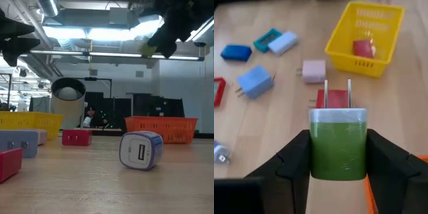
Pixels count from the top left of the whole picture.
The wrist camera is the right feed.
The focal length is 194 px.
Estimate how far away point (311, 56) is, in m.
0.414
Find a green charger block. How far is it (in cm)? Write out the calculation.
Location: (338, 142)
Endpoints: (338, 108), (338, 180)
Apparent size = 180 - 108 = 72 px
Physical size: about 3.3 cm
Depth = focal length * physical size / apparent size = 194 * 3.3 / 72 = 8.9 cm
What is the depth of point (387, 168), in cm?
7.2
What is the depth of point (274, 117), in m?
0.349
